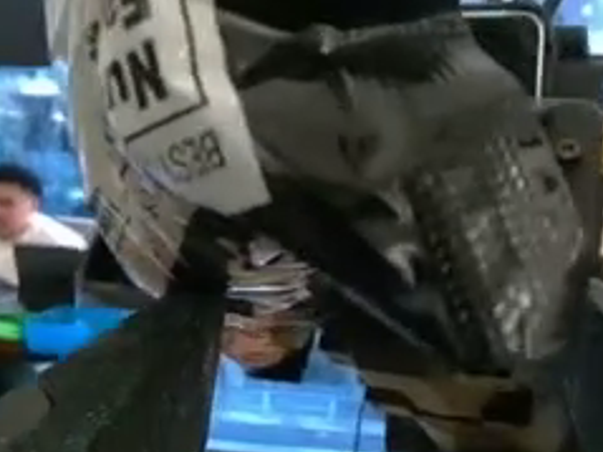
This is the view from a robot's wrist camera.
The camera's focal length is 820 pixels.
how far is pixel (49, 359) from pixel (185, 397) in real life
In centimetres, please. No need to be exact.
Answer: 203 centimetres
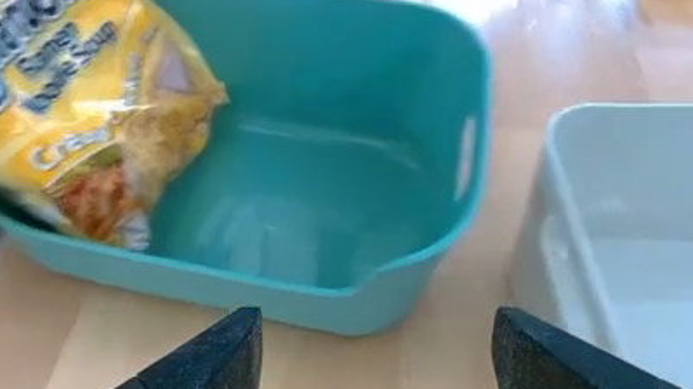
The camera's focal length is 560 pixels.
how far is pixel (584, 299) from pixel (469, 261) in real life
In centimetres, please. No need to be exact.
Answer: 10 centimetres
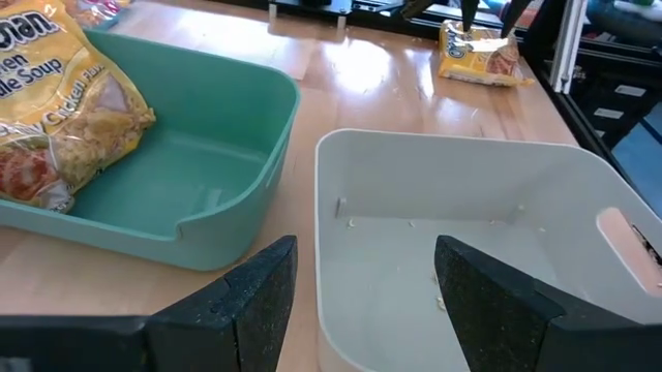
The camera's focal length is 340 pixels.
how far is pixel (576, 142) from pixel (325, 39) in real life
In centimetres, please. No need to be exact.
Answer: 35 centimetres
